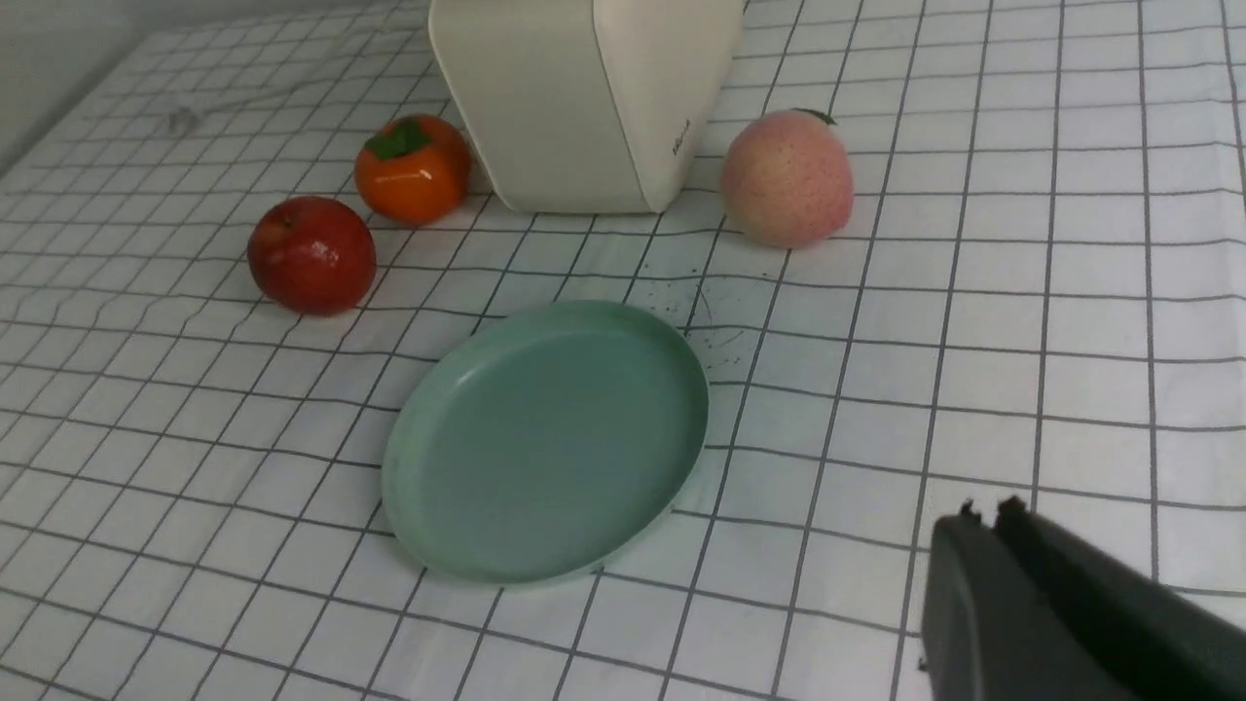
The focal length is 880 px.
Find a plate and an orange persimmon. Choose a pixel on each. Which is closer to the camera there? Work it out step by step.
Plate: pixel (547, 439), depth ≈ 49.1 cm
Orange persimmon: pixel (413, 164), depth ≈ 62.1 cm
Depths: 49.1 < 62.1
Answer: plate
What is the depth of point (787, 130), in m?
0.49
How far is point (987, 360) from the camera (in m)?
0.45
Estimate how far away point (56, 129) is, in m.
0.98
